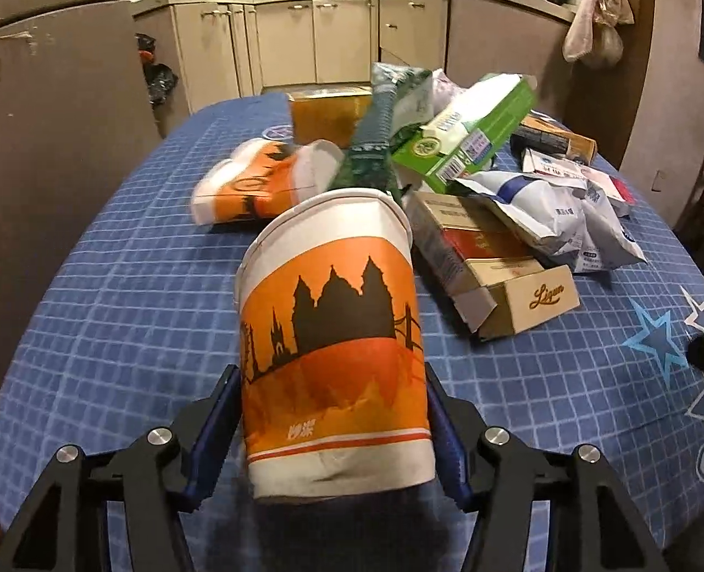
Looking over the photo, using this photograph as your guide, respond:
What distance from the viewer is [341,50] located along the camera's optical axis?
1977 mm

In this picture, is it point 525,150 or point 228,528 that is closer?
point 228,528

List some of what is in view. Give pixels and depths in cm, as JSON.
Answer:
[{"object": "tan box", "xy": [531, 298], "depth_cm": 13.6}, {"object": "orange paper cup", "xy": [332, 345], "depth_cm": 8.4}, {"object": "table", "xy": [118, 290], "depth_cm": 17.8}, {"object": "crumpled white plastic bag", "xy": [553, 219], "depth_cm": 14.2}]

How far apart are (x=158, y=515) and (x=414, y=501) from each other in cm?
9.7

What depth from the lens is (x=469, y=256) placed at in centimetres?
15.6

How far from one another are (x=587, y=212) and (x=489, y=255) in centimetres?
8.7

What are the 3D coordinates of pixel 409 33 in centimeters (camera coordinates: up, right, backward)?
(102.1, 25.7, -107.9)

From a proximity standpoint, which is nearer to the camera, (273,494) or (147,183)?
(273,494)

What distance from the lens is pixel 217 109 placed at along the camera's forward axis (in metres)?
0.416

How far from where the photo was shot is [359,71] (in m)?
2.112

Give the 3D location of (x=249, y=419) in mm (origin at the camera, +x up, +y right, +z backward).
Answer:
(-40, -30, -93)

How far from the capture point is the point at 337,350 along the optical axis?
83 mm

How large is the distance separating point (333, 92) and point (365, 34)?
7.455 ft

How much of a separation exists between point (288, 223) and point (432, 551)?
0.433 ft

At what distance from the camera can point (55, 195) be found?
0.992 ft

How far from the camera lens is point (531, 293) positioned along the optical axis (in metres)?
0.136

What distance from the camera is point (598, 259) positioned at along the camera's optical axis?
180mm

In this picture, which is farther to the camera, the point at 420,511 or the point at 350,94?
the point at 350,94
